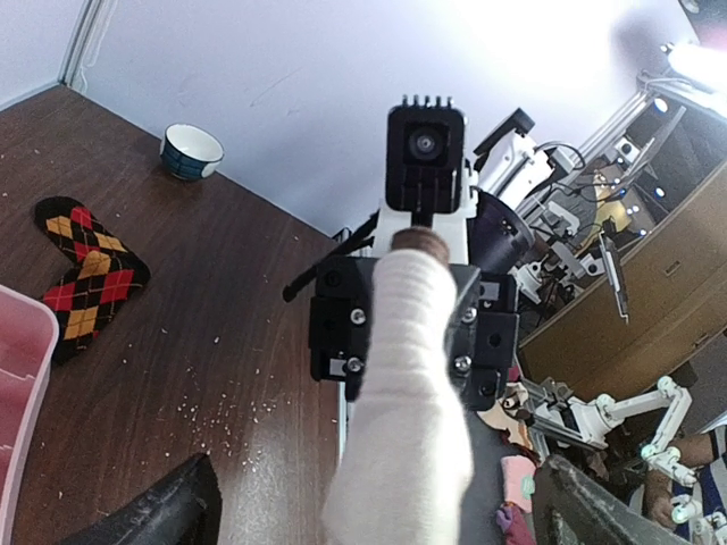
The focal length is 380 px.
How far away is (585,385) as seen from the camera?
8.078 ft

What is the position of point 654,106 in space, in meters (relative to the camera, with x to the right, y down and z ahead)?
(0.625, -0.396, 0.628)

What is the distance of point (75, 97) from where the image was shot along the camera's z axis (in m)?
0.525

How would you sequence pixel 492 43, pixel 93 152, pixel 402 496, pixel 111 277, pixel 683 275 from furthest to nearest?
pixel 683 275
pixel 492 43
pixel 93 152
pixel 111 277
pixel 402 496

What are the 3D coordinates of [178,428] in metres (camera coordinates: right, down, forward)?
(-0.200, 0.148, 0.340)

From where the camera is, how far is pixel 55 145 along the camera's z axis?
1.421 feet

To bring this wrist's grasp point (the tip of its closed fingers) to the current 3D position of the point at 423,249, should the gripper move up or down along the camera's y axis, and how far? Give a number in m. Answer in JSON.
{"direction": "up", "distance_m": 0.063}

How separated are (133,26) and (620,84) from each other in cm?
102.1

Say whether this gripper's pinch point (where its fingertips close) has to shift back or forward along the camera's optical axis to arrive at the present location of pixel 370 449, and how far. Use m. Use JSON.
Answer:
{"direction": "back", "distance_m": 0.020}

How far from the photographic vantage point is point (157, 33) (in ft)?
1.819

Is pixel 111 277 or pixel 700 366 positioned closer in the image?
pixel 111 277

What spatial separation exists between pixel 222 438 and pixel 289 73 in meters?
0.627

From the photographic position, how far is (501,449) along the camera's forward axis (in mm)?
670

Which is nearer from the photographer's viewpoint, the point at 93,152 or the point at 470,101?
the point at 93,152

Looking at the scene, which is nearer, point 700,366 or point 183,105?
point 183,105

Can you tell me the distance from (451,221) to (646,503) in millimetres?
1106

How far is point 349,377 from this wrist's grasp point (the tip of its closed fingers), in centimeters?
8.4

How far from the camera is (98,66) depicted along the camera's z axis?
572 mm

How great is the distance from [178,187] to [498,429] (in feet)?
2.460

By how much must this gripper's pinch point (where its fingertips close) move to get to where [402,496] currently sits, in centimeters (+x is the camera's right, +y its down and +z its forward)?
(0.4, -1.2, -2.8)

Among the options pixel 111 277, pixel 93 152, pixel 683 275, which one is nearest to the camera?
pixel 111 277

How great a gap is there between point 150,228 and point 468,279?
497 mm

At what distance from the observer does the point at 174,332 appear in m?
0.411

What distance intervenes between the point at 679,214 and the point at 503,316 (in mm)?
3189

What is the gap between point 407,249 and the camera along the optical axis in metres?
0.108

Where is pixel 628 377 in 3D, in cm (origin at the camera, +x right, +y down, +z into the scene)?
(190.0, 69.1, 236.0)

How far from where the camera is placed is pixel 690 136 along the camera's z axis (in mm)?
3534
